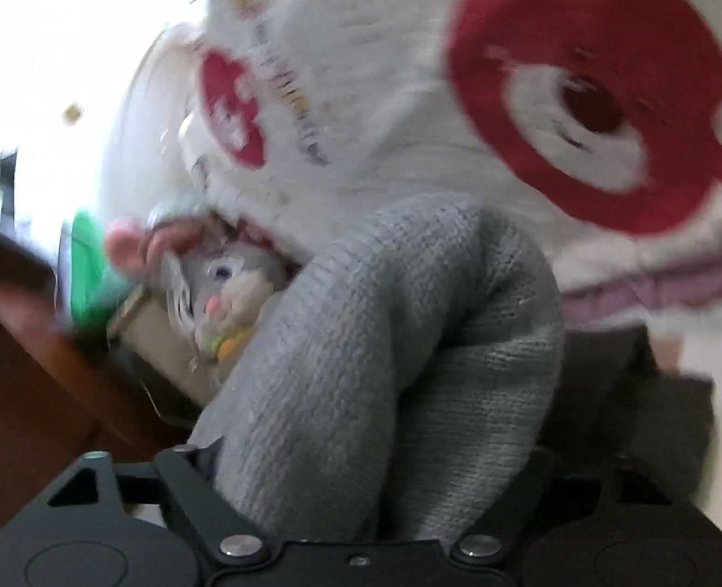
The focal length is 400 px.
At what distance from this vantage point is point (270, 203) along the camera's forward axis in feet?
1.956

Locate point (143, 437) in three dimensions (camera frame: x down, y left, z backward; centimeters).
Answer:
(19.0, 30.2, -47.3)

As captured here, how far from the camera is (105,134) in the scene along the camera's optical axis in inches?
37.91

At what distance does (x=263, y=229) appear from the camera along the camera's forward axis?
24.75 inches

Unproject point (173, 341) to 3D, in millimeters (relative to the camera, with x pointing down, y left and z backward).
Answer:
(79, 334, -662)

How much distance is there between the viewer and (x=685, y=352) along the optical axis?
7.83 inches

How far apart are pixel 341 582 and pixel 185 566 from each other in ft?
0.079

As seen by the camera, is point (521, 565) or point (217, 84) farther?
point (217, 84)

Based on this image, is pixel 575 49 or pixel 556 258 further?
pixel 556 258

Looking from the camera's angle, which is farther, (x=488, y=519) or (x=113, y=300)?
(x=113, y=300)

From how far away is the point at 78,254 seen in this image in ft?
1.987

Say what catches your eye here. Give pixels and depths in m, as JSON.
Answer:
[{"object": "plush rabbit", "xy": [232, 297], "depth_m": 0.553}, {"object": "bear-print bedspread", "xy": [417, 97], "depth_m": 0.317}]

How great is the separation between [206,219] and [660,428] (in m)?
0.658

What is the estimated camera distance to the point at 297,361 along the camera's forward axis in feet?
0.252

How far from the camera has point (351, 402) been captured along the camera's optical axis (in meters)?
0.075

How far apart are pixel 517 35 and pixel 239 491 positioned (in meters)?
0.293

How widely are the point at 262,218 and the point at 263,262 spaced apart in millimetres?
69

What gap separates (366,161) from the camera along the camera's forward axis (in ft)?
1.374
